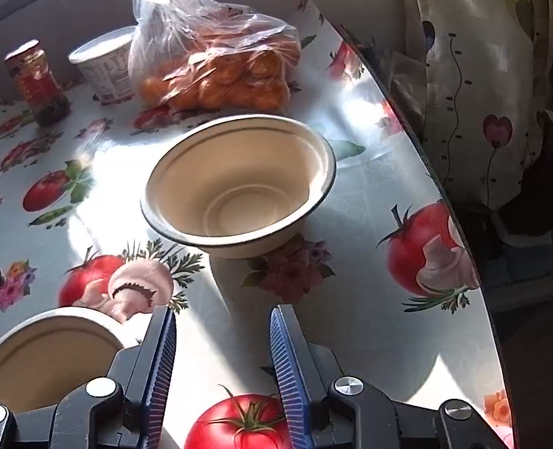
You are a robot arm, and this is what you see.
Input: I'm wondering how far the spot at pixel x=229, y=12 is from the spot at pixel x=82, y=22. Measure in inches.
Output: approximately 16.0 in
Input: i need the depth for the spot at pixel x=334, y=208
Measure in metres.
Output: approximately 0.272 m
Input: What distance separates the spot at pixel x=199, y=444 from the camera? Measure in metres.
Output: approximately 0.170 m
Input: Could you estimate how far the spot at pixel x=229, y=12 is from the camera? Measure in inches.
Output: approximately 16.3 in
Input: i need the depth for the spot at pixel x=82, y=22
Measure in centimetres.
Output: approximately 59.7 cm
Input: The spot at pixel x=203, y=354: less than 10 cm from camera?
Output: nope
